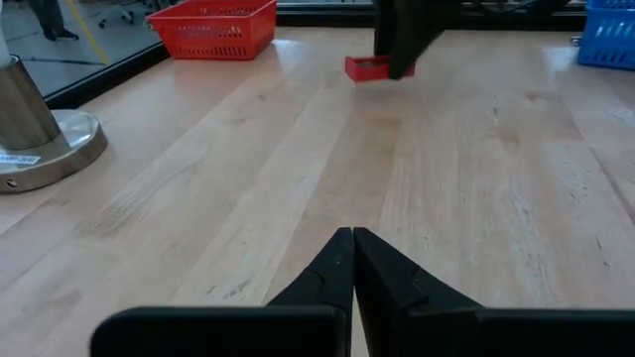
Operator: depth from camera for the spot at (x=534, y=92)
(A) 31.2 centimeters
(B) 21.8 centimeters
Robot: (A) 31.2 centimeters
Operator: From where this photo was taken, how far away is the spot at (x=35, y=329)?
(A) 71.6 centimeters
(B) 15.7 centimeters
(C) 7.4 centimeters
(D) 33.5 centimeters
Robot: (B) 15.7 centimeters
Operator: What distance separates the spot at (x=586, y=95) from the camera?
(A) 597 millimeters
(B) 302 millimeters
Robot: (B) 302 millimeters
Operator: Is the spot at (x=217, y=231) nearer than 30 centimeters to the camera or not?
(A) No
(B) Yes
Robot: (B) Yes
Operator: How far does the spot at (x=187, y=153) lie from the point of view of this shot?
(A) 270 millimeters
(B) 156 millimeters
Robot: (A) 270 millimeters
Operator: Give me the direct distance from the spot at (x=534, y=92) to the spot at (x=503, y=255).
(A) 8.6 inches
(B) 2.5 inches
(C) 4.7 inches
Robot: (A) 8.6 inches
